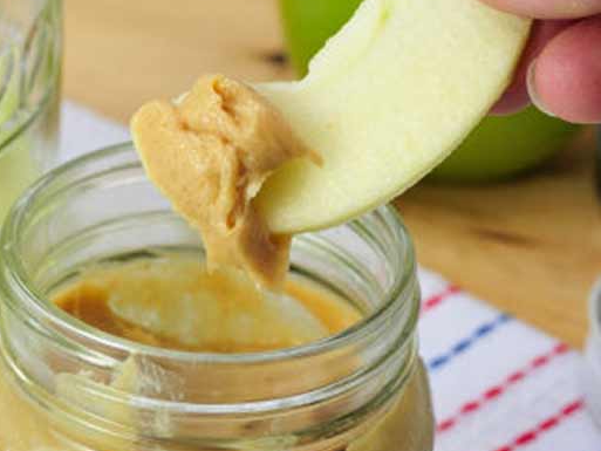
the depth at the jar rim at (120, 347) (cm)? approximately 47.5 cm
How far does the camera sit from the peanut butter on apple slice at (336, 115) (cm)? approximately 48.5 cm
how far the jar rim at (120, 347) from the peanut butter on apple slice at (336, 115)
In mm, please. approximately 51 mm
